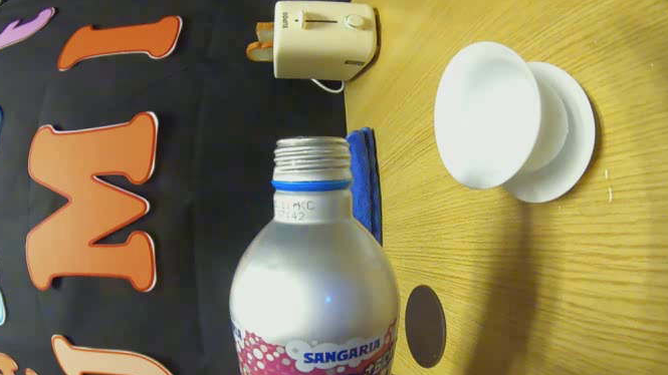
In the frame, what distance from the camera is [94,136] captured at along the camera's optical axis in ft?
1.591

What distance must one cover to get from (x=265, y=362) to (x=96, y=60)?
74.4 centimetres

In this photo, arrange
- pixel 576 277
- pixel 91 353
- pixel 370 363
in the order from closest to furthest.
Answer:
pixel 370 363 < pixel 576 277 < pixel 91 353

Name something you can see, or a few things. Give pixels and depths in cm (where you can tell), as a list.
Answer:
- water bottle (313, 308)
- coaster (426, 326): 28.7 cm

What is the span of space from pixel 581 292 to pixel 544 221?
5.2 centimetres

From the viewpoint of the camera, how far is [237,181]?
54.1cm

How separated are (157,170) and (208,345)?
1.186 feet

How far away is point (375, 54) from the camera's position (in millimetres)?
455

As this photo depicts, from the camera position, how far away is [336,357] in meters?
0.079

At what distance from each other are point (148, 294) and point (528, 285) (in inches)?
21.31

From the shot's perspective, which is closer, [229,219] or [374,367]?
[374,367]

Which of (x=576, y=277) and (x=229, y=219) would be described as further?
(x=229, y=219)

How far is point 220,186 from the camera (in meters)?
0.530

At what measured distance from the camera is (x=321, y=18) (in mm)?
413

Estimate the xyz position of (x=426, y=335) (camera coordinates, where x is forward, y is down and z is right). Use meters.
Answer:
(0.282, 0.164, 0.098)

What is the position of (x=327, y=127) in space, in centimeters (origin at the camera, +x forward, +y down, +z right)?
(61.7, -13.3, -1.0)

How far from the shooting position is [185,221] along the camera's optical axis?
1.639 ft

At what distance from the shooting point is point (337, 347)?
0.079 metres
